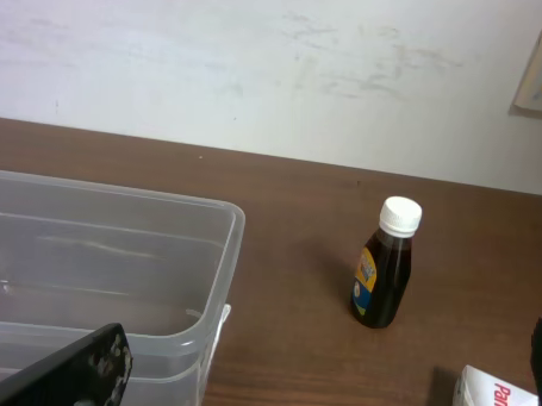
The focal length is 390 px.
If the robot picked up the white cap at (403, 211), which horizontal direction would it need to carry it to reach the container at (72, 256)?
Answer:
left
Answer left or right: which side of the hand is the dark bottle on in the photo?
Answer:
right
